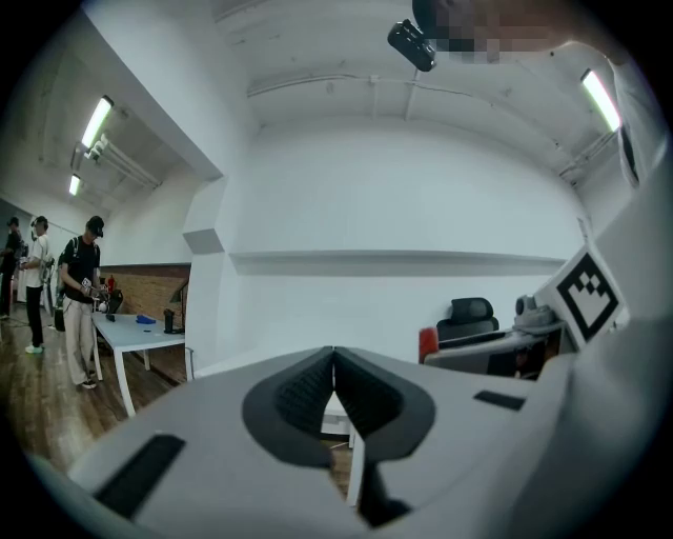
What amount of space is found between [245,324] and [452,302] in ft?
5.131

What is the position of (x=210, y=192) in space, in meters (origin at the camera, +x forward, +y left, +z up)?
(1.042, 1.049, 0.645)

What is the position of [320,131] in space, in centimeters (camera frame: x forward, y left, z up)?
(130.7, 16.7, 140.7)

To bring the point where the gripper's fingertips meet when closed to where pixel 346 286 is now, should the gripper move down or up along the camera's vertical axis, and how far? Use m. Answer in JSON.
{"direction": "down", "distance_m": 0.072}

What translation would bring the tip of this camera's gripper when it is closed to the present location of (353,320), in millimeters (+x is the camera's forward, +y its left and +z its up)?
(964, -112, -305)

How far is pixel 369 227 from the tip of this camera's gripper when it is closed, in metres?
1.007

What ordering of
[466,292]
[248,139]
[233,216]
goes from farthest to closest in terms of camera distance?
1. [248,139]
2. [233,216]
3. [466,292]

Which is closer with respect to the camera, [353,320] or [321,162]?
[353,320]

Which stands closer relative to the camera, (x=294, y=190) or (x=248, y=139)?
(x=294, y=190)

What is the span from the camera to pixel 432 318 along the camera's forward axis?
102.2 cm

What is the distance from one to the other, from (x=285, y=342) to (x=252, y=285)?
1.702 feet

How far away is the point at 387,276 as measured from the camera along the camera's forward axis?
3.656 feet

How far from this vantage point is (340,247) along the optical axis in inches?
40.28

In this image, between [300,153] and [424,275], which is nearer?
[424,275]

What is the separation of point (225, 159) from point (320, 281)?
135.1 centimetres

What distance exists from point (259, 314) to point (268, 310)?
0.298ft

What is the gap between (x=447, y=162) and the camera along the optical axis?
1.116 m

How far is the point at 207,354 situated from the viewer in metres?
0.918

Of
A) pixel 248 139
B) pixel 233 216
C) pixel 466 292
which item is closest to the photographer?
pixel 466 292

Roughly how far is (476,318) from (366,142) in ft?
5.587

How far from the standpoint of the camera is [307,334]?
108.0 cm

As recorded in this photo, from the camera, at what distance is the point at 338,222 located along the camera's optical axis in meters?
1.063

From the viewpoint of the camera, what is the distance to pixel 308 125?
1349 millimetres

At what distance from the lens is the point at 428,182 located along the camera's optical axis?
1082mm

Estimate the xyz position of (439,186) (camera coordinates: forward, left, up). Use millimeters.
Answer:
(1066, -826, 667)

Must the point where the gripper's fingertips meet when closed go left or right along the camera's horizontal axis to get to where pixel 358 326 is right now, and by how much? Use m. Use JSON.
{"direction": "right", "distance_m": 0.141}

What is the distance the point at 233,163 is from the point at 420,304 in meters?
1.990
